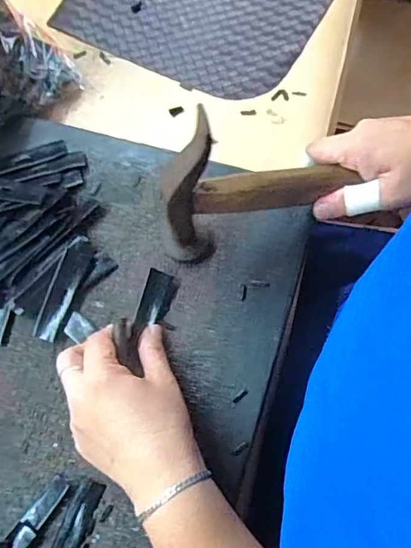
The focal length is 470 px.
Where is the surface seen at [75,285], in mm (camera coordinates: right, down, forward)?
(-102, 15, 411)

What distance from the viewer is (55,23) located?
1.815 feet

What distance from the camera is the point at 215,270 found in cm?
40.3

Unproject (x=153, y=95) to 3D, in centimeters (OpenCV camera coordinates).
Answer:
(-4.4, -16.4, 50.9)

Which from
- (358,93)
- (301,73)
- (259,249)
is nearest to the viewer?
(259,249)

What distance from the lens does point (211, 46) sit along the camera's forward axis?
1.697 feet

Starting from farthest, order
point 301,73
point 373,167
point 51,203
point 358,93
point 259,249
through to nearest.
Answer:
point 358,93
point 301,73
point 51,203
point 259,249
point 373,167

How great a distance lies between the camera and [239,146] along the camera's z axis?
47.4 centimetres

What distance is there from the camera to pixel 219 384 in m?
0.366

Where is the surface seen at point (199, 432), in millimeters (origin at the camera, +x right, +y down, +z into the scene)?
(-4, 124, 352)

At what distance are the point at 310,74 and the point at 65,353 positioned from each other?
1.135 feet

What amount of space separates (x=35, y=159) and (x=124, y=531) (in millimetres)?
326

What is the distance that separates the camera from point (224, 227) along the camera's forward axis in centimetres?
41.2

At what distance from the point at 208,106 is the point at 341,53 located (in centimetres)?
14.4

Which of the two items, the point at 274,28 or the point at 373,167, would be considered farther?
the point at 274,28

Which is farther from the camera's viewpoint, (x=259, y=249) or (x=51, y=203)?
(x=51, y=203)

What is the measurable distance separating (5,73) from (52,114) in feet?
0.177

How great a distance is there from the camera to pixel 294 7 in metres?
0.518

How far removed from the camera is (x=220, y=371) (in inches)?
14.57

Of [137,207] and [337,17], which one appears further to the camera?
[337,17]

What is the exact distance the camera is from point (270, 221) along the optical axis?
401 mm

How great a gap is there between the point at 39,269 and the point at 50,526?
0.654ft

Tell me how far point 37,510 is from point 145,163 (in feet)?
0.978
